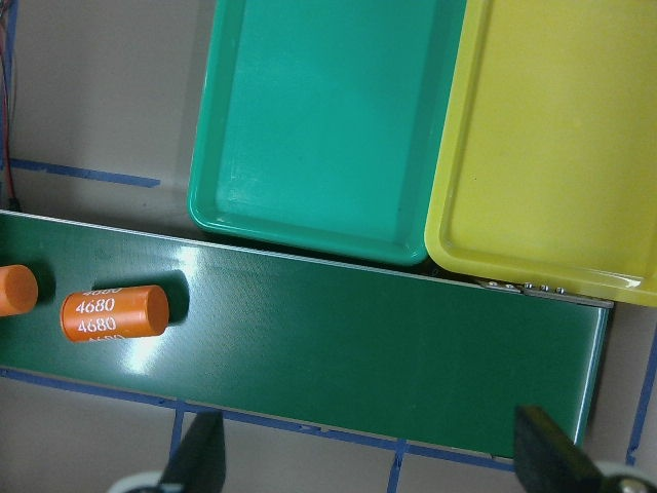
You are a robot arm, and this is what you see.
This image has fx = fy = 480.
the spot at pixel 269,369 distance from viewpoint: 443mm
point-to-point distance the spot at pixel 360,153–the spot at pixel 598,255: 262mm
the spot at pixel 598,255 distance from viewpoint: 481mm
the spot at pixel 15,27 depth estimate: 512mm
